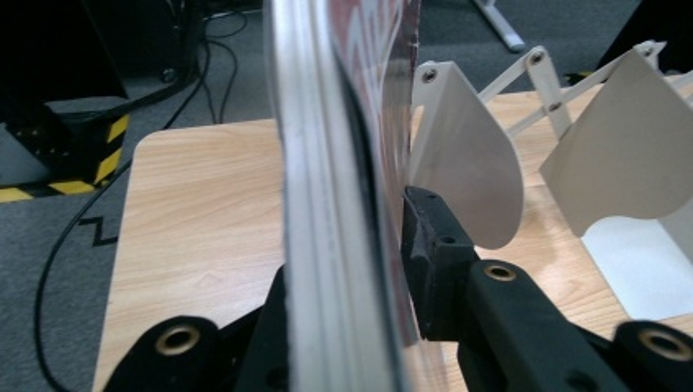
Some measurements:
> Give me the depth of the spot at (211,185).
~34 centimeters
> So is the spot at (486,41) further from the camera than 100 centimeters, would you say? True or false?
True
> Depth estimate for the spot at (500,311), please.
~6 centimeters
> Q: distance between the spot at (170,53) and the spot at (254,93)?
~33 centimeters
